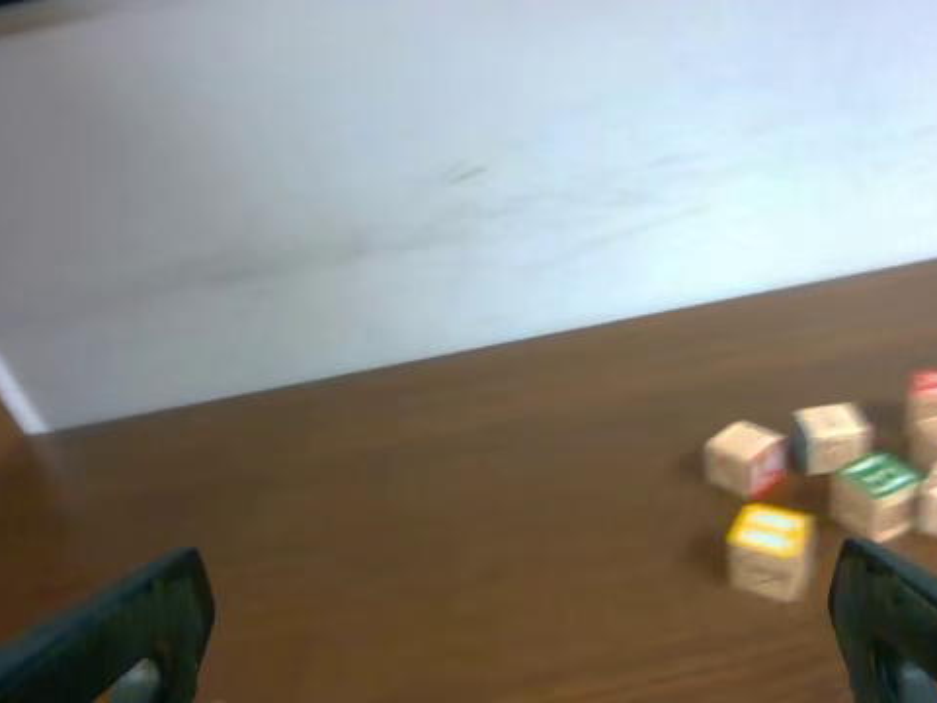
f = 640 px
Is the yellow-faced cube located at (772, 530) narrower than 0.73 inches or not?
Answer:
nope
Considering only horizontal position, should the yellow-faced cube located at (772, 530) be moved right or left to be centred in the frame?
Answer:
left
